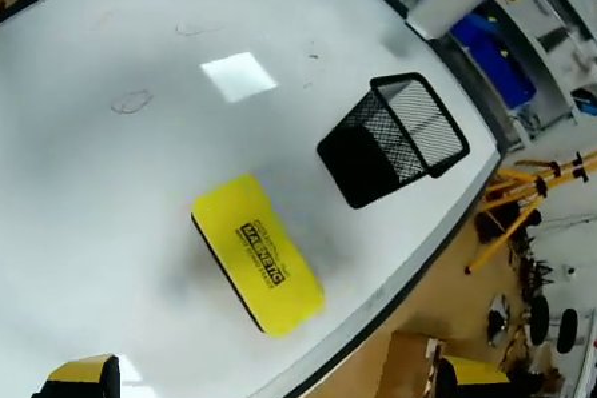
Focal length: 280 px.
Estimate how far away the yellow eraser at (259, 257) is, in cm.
19.0
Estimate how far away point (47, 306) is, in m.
0.153
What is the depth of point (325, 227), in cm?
23.7
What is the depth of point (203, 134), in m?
0.218
